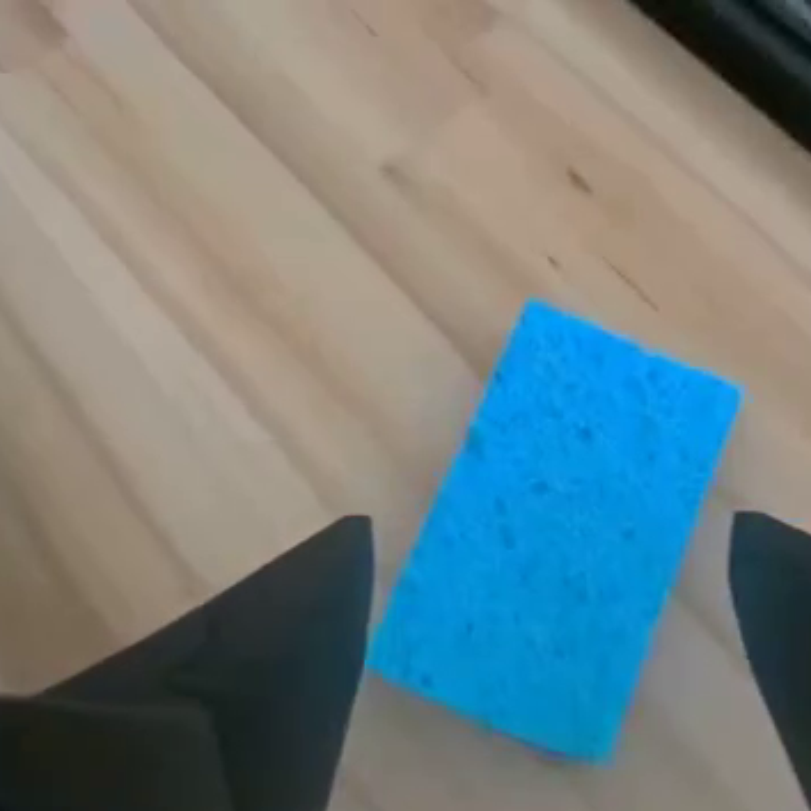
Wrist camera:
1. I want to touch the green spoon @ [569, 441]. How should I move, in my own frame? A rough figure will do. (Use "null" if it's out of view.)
null
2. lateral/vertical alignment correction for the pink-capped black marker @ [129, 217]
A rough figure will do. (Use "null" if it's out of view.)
null
3. fingertips to the blue sponge @ [560, 557] under 11 cm? Yes or no? (Use "null" if it's out of view.)
Yes.
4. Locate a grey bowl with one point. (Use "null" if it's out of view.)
null
